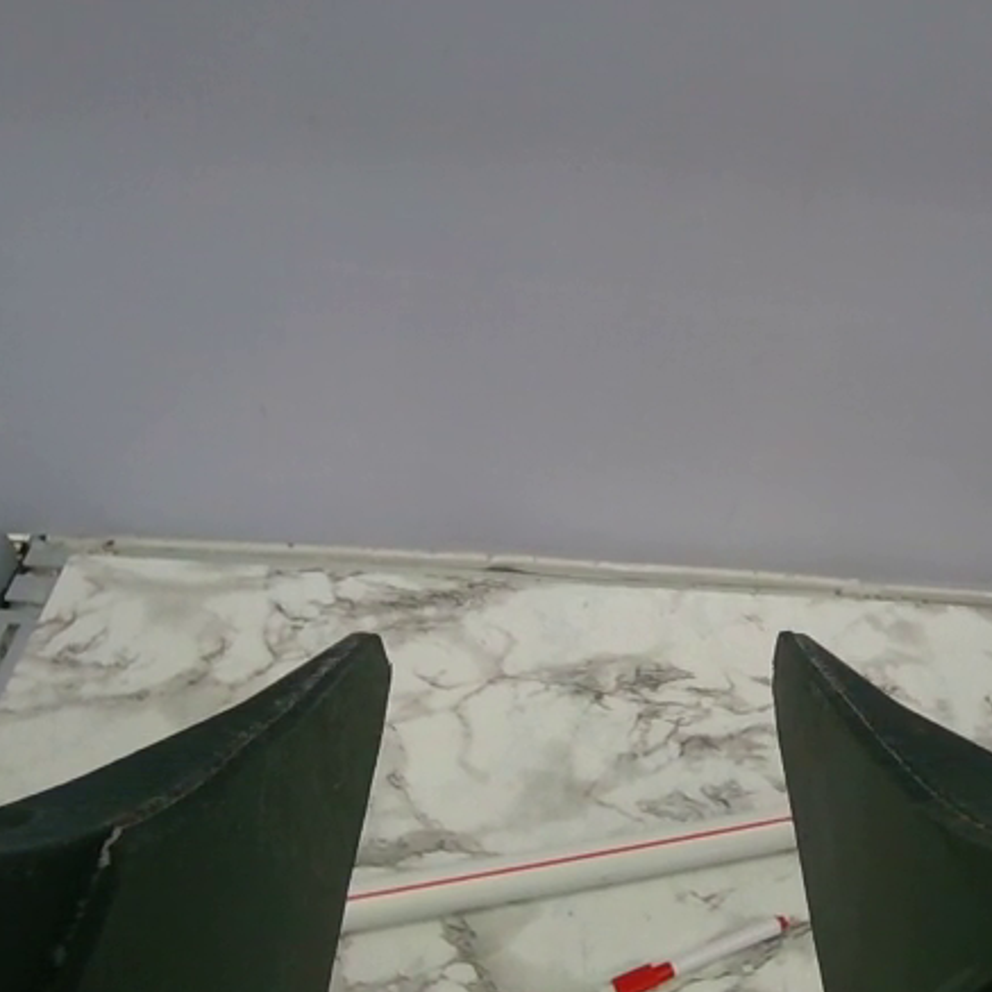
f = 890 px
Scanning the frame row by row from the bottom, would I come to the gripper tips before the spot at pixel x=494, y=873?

No.

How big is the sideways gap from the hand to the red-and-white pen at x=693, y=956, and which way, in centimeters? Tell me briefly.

About 4.7 cm to the right, I think.

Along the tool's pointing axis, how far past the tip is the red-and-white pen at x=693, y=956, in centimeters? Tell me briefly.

Approx. 5.7 cm.

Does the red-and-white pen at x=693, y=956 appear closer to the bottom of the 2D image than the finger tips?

Yes.

